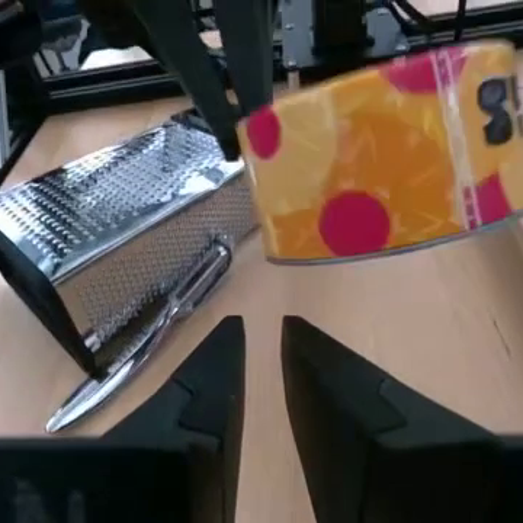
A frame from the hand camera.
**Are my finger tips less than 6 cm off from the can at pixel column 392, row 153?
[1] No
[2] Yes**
2

